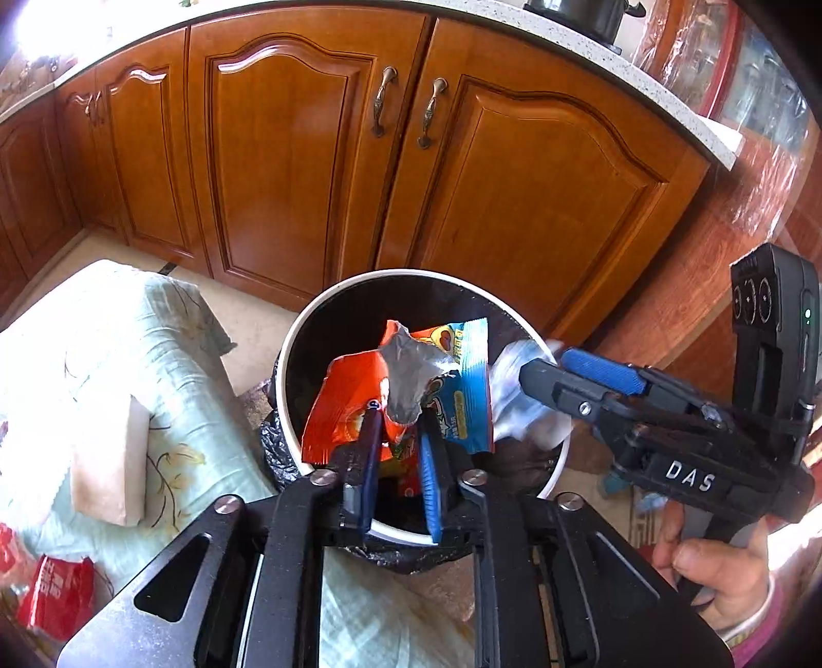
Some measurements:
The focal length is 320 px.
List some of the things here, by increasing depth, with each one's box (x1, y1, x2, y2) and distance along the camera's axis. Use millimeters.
black trash bag: [259, 358, 471, 574]; 172 mm
trash can: [274, 269, 553, 547]; 245 mm
wooden cabinet: [377, 20, 708, 344]; 390 mm
wooden cabinet: [189, 7, 428, 309]; 401 mm

